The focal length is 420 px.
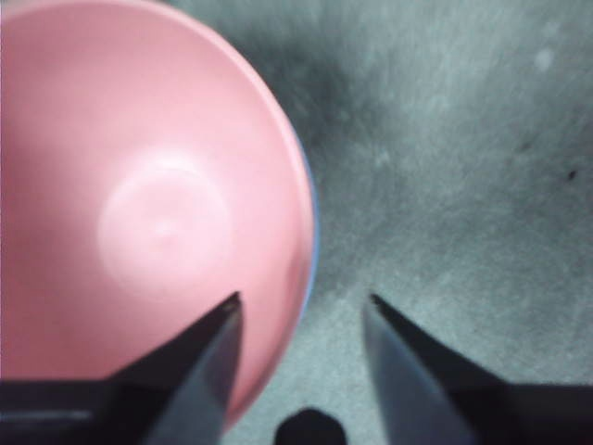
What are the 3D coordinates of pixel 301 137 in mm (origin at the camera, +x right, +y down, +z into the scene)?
(-1, -42, 209)

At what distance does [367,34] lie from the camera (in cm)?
20.5

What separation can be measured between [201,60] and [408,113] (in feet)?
0.334

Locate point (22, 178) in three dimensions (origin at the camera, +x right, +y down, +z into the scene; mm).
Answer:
(-122, -18, 181)

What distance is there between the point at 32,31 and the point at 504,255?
0.696ft

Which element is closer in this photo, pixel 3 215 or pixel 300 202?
pixel 300 202

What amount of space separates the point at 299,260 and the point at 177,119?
0.320 feet

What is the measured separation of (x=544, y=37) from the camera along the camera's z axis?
0.196m

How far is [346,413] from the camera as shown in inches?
8.23

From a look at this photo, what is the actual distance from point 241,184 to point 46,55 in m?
0.087

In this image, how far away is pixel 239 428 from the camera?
216 millimetres

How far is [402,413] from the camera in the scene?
0.098 meters

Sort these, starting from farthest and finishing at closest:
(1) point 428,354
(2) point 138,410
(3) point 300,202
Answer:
(3) point 300,202, (1) point 428,354, (2) point 138,410

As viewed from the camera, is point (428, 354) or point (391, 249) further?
point (391, 249)

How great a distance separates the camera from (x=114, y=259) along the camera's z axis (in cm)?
20.7

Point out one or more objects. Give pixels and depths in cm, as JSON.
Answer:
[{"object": "table", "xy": [463, 166], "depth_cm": 20.0}]

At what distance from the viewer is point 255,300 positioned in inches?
6.82

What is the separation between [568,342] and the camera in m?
0.196
